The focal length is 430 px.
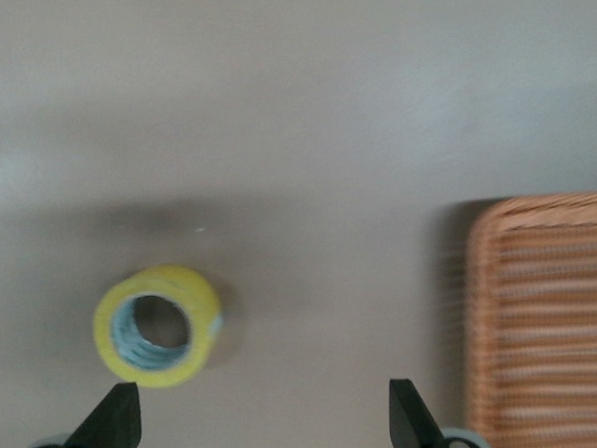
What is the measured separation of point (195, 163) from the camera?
39.1 cm

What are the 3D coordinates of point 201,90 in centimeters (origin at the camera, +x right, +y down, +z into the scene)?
(-8.8, -12.0, 38.1)

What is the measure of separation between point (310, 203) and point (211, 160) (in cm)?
9.9

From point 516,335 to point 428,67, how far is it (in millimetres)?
264

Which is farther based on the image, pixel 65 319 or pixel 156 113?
pixel 65 319

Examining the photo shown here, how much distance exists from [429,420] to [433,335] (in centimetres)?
30.7

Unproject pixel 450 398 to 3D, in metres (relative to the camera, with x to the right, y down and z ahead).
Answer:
(0.150, 0.172, 0.414)

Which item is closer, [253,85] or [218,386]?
[253,85]

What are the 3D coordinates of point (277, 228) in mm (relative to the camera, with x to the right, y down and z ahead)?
(-20, 4, 398)

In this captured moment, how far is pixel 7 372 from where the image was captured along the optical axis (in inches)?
16.45

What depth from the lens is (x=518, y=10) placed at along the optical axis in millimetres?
363

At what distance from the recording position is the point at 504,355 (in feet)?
1.34

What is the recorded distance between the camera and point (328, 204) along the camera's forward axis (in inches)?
15.49

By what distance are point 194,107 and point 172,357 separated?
22.7 centimetres

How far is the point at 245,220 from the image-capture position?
0.40 m

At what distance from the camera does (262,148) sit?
38.8cm

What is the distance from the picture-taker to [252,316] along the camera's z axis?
0.41 metres

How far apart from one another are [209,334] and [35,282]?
0.625 ft

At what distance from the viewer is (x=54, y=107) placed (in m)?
0.38

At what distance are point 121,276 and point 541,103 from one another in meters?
0.42

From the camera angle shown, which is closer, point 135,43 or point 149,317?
point 135,43
